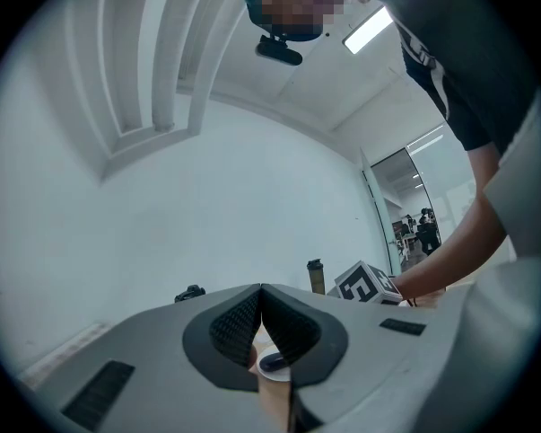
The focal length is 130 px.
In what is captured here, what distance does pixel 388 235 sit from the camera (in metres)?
1.986

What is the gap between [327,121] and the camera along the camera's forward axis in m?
2.525

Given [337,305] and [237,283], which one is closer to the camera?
[337,305]

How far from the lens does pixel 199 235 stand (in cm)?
65.4

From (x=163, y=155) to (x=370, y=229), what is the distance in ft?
8.469

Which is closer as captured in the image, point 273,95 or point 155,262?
point 155,262

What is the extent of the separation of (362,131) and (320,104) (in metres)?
1.084

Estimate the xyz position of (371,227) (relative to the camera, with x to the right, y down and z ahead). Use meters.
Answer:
(1.613, 0.184, 1.875)

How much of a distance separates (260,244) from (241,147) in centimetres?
75.9

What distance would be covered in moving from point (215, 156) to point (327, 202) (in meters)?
1.128

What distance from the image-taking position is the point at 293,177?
1196 mm

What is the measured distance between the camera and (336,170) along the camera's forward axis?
1798 mm

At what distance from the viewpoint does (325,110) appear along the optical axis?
7.323 feet

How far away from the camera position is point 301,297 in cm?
8.2

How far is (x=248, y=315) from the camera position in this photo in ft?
0.271

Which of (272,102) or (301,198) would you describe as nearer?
(301,198)

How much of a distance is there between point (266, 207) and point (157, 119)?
0.951m

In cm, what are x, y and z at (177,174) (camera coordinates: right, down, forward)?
(-54.5, -24.4, 67.6)

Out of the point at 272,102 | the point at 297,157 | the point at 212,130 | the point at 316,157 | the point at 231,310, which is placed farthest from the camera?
the point at 272,102

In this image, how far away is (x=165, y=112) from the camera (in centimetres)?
57.9

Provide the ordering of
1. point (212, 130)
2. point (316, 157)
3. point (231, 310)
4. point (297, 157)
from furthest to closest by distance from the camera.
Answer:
point (316, 157) → point (297, 157) → point (212, 130) → point (231, 310)

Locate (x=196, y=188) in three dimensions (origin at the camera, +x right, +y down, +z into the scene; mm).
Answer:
(-428, -164, 719)

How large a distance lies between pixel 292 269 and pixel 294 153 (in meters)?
1.142
